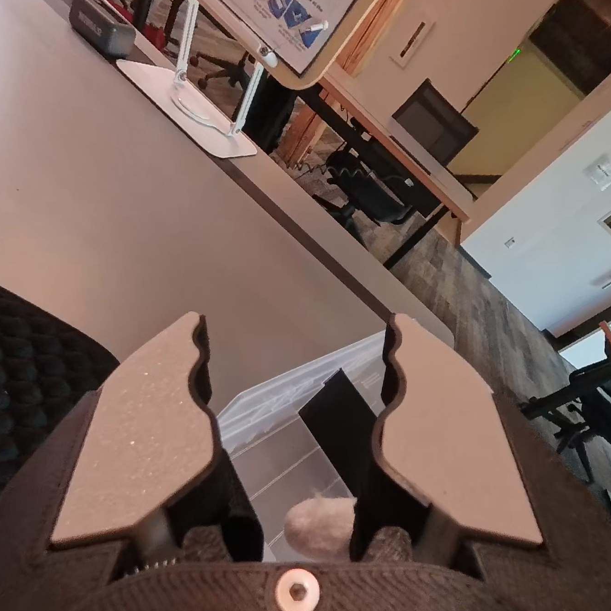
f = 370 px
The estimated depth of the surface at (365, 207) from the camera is 203.7 cm.
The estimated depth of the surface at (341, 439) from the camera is 33.4 cm.
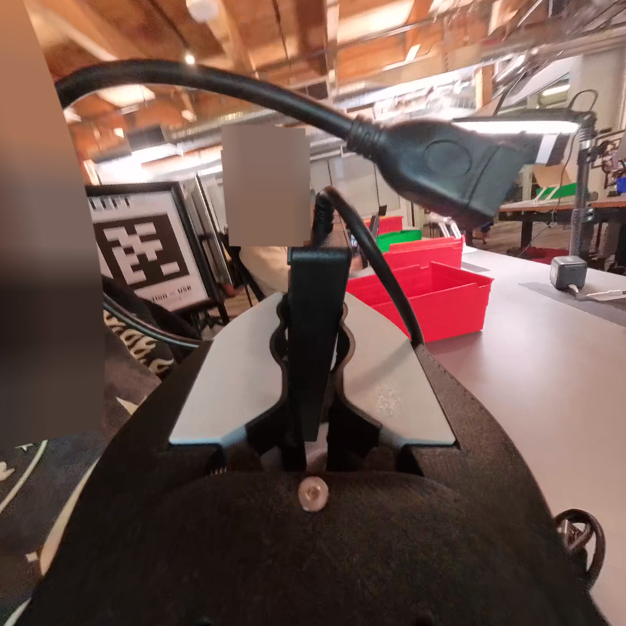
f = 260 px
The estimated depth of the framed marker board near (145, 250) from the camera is 58.8 cm.
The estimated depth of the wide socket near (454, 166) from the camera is 6.5 cm.
